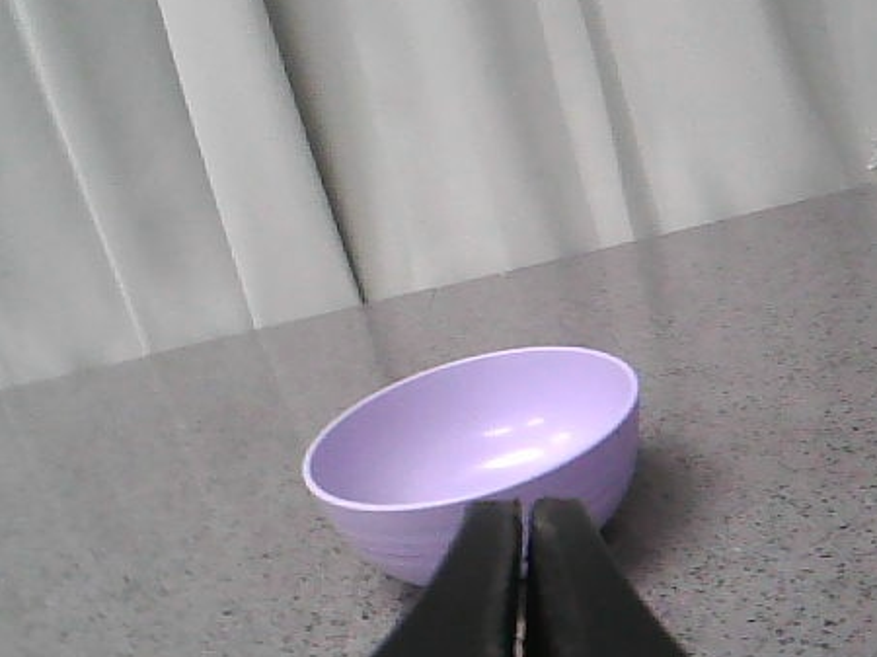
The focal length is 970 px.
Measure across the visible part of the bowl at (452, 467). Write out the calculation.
Real size: about 11.9 cm
Edges: (323, 510), (640, 407)
Size in pixels = sqrt((640 - 323)^2 + (510 - 407)^2) = 333 px
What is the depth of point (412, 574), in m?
0.34
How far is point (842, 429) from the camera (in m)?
0.42
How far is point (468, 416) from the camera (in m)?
0.43
